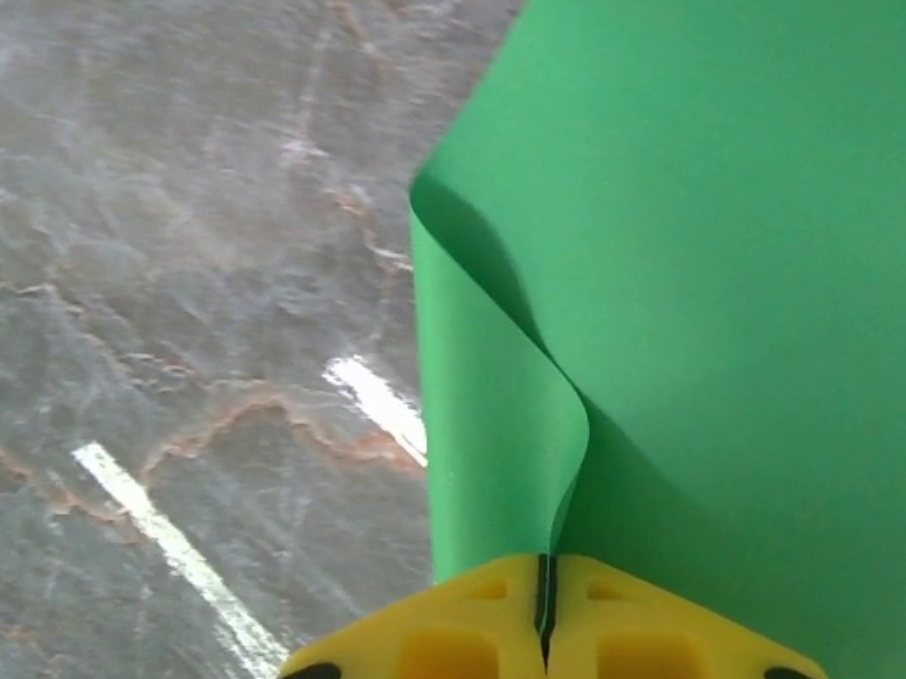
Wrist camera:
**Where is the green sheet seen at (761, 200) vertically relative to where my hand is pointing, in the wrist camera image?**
2.0 inches up in the wrist view.

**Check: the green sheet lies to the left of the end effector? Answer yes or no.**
No.

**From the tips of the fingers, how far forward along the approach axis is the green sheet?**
0.5 inches from the fingertips.

